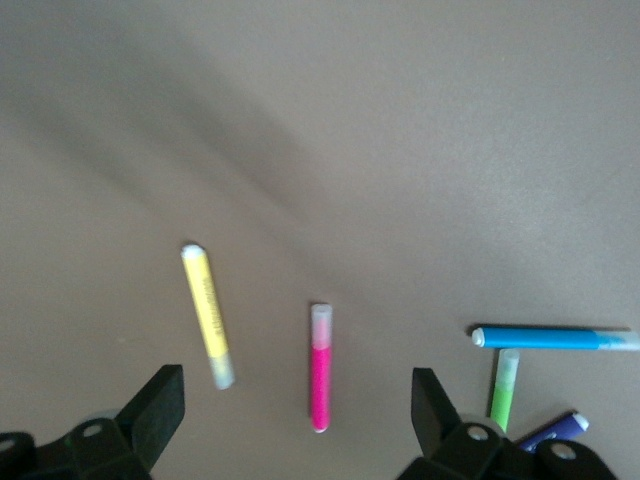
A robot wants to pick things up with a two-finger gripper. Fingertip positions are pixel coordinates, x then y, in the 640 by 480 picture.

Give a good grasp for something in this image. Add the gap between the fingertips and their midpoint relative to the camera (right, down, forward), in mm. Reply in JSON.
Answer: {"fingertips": [[191, 320], [234, 318]], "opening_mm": 35, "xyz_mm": [-89, 61, 312]}

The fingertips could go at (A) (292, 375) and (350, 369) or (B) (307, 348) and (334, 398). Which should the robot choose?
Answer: A

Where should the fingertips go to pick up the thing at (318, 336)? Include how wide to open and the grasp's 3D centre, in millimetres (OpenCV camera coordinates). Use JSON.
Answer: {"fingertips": [[300, 371], [342, 372]], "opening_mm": 35, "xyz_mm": [-1, 110, 332]}

